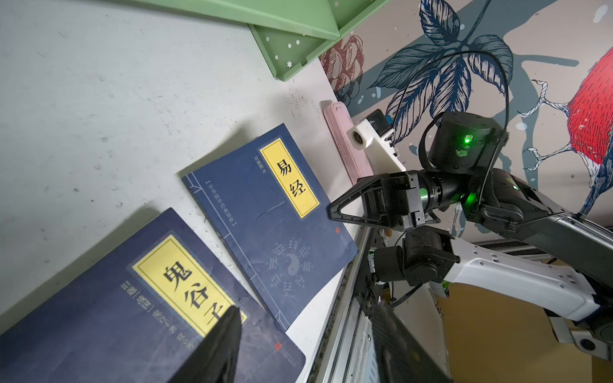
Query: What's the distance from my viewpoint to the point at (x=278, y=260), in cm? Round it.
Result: 24 cm
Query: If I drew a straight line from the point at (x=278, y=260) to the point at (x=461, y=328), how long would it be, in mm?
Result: 1037 mm
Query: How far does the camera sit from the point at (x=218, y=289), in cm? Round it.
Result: 18 cm
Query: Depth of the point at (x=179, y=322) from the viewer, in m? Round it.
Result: 0.16 m
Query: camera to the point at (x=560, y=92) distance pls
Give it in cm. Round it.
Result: 46 cm
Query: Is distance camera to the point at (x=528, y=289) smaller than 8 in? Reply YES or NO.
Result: NO
